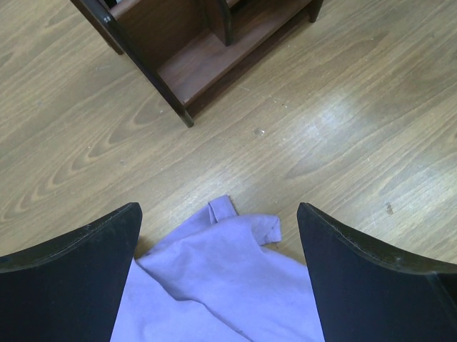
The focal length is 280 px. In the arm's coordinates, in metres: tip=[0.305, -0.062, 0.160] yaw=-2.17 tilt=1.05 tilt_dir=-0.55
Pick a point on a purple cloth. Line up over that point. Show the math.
Purple cloth: at (208, 284)
Spot straight below the gripper: (233, 214)
Gap right in the picture ≈ -0.025 m
Gap up in the picture ≈ -0.066 m
Picture right, in the arm's axes = (cos(yaw), sin(yaw)) = (cos(-2.17), sin(-2.17)) = (-0.564, -0.826)
Picture up, in the arm's axes = (-sin(yaw), cos(yaw)) = (0.826, -0.564)
Move = gap right · picture right + gap up · picture up = -0.025 · (-0.564, -0.826) + (-0.066) · (0.826, -0.564) = (-0.040, 0.058) m
Target = tip + move = (0.305, -0.062) + (-0.040, 0.058) = (0.265, -0.004) m
Length of the move = √((-0.040)² + 0.058²) = 0.070 m
Lined up before the move (within 0.02 m)? 0.070 ≥ 0.02, so no
